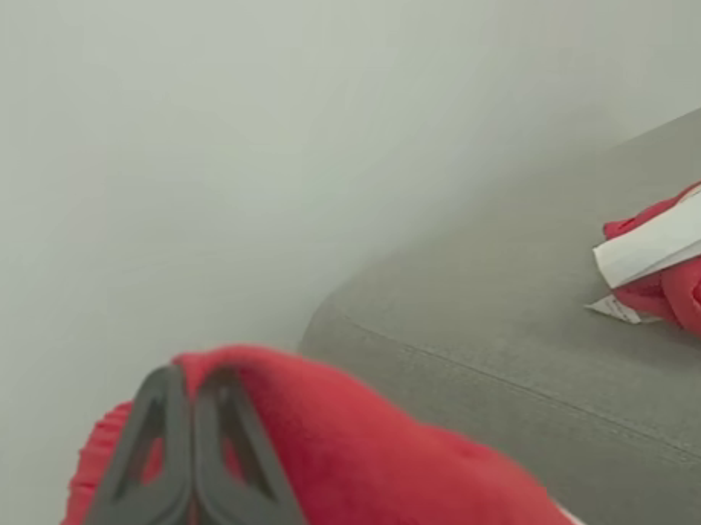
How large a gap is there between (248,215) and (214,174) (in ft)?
0.222

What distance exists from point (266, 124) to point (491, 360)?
0.371m

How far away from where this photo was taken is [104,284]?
0.667m

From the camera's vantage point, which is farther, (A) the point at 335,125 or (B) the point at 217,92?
(A) the point at 335,125

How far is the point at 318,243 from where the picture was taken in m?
0.883

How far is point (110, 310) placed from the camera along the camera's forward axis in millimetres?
679

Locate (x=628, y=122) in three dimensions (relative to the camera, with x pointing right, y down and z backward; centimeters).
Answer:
(48.9, -25.0, -145.1)

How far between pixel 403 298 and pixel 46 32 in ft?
1.149

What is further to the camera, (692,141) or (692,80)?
(692,80)

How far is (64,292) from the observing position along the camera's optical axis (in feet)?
2.088

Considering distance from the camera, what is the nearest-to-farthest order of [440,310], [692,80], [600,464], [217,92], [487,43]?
[600,464], [440,310], [217,92], [487,43], [692,80]

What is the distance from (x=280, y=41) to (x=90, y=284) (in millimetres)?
307

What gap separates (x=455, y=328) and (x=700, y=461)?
0.556 feet

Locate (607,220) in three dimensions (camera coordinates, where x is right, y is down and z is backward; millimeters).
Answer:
(203, -34, -651)

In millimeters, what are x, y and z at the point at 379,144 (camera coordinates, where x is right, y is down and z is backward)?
(33, -142, -923)

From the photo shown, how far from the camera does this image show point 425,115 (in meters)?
0.977

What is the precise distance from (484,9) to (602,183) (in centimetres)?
36.6

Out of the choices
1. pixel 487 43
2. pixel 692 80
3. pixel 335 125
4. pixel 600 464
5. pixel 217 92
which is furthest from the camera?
pixel 692 80

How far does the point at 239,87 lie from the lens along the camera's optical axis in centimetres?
72.7

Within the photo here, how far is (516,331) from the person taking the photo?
52.9 centimetres

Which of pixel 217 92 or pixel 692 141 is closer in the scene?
pixel 217 92

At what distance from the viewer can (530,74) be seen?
1.148 metres

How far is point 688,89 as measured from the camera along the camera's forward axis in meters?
1.631
